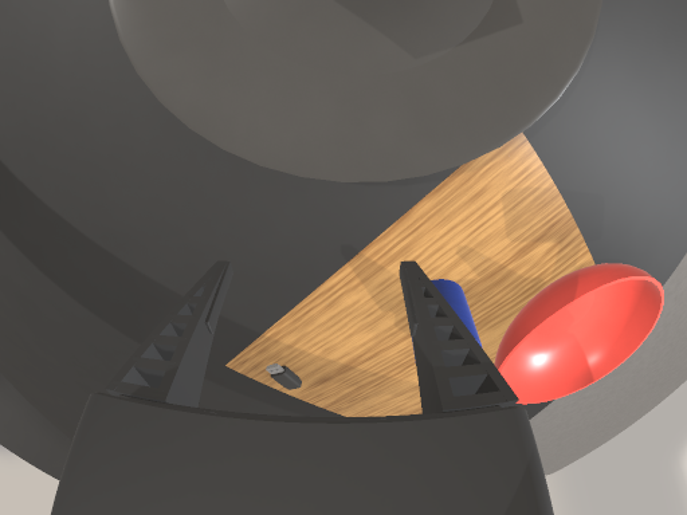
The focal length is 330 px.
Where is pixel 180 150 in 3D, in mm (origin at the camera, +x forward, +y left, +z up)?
(161, 91, 59)

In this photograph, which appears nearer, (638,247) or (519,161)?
(519,161)

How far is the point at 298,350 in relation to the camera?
0.888ft

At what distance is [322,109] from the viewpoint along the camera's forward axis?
0.461 feet

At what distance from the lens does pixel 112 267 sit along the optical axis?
0.216 metres

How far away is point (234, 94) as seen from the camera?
13.2 cm

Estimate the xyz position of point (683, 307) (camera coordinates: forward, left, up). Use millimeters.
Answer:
(1307, -2236, -331)

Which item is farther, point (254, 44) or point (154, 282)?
point (154, 282)

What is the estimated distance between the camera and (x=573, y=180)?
16.7 centimetres

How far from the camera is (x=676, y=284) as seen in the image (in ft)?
3.845

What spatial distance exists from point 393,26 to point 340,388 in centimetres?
30.3

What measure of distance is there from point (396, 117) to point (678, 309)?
2467 mm

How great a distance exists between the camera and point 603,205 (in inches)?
6.96

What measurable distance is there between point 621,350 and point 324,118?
12.67 inches

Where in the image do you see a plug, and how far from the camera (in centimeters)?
[285,376], 27.9 centimeters

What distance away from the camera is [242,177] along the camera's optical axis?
0.567ft

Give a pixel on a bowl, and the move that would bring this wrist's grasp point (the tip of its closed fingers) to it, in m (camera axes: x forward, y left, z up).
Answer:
(578, 330), offset (0.131, -0.237, -0.066)

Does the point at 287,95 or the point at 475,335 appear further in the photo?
the point at 475,335

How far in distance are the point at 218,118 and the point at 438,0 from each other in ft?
0.376
